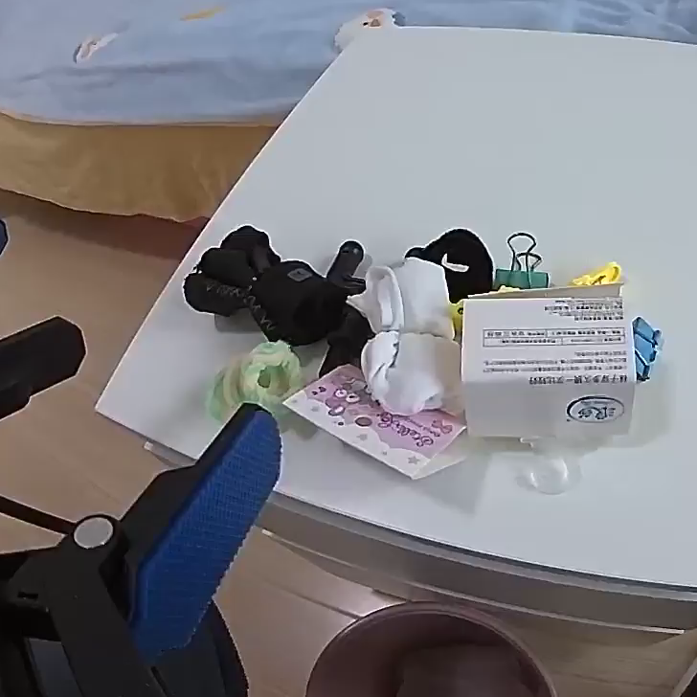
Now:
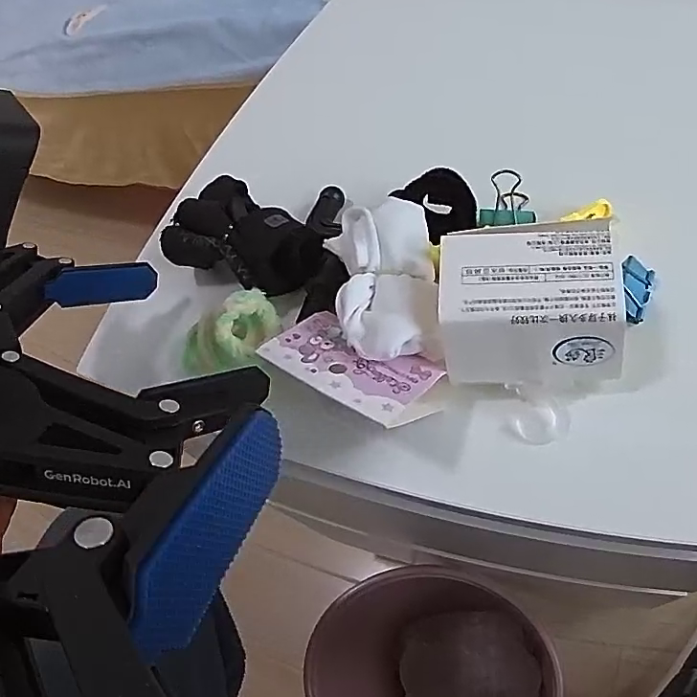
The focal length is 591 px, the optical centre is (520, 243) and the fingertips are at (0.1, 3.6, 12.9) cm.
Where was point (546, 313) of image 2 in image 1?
[562, 374]
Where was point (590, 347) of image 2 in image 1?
[601, 405]
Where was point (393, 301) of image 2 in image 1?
[417, 358]
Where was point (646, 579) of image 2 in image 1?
[644, 618]
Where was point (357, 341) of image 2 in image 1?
[382, 396]
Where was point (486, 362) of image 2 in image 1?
[504, 418]
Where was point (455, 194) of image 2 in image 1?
[472, 254]
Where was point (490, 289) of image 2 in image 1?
[510, 351]
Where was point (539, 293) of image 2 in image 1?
[556, 355]
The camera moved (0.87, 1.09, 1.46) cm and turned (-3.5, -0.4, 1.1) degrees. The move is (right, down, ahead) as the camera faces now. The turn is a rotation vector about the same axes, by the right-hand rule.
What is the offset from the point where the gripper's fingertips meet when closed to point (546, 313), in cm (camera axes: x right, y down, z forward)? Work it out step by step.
Same point in image 1: (562, 374)
Lens distortion: too large to triangulate
Depth by eye ~ 19.9 cm
Right of the camera = (x - centre x) * depth / focal length = (546 - 520) * 19.9 / 591 = 0.9 cm
Down from the camera = (y - centre y) * depth / focal length = (313 - 243) * 19.9 / 591 = 2.4 cm
Offset = (right, down, depth) - fingertips = (0.9, 2.4, 19.9) - (0.1, 3.6, 12.9) = (0.8, -1.2, 7.0) cm
Would closing now pinch that exact spot? no
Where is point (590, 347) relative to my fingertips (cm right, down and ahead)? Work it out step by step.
Same point in image 1: (601, 405)
Lens distortion: too large to triangulate
Depth by eye ~ 20.5 cm
Right of the camera = (x - centre x) * depth / focal length = (590 - 520) * 20.5 / 591 = 2.4 cm
Down from the camera = (y - centre y) * depth / focal length = (347 - 243) * 20.5 / 591 = 3.6 cm
Offset = (right, down, depth) - fingertips = (2.4, 3.6, 20.5) - (0.1, 3.6, 12.9) = (2.3, 0.0, 7.6) cm
Would closing now pinch that exact spot? no
